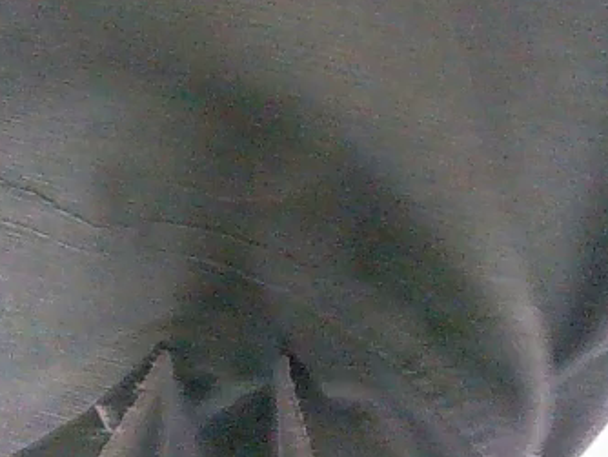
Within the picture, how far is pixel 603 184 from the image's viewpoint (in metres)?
0.132

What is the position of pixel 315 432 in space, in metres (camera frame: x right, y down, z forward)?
(0.002, 0.029, 0.100)

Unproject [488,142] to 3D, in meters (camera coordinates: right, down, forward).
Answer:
(0.031, -0.014, 0.123)

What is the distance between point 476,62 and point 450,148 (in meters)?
0.014

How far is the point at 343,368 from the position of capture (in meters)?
0.140

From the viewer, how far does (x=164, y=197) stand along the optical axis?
12.2 cm

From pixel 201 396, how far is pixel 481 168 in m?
0.068

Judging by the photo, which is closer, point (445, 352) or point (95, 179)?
point (95, 179)

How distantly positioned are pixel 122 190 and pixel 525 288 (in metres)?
0.075

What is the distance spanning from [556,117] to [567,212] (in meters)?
0.018

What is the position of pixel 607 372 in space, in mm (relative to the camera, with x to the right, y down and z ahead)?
(64, 31, 155)

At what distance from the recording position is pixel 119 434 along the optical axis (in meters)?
0.102

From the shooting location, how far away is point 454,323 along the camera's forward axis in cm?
13.7

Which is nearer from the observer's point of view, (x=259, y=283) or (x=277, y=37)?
(x=277, y=37)

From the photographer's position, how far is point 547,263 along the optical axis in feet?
0.446

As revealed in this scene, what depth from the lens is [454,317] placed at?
13.6 centimetres

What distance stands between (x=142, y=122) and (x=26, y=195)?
0.024 meters

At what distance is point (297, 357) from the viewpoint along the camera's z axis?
0.449ft

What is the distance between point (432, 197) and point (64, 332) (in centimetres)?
7.2

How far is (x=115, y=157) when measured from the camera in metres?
0.116

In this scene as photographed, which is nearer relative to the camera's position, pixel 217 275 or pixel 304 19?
pixel 304 19
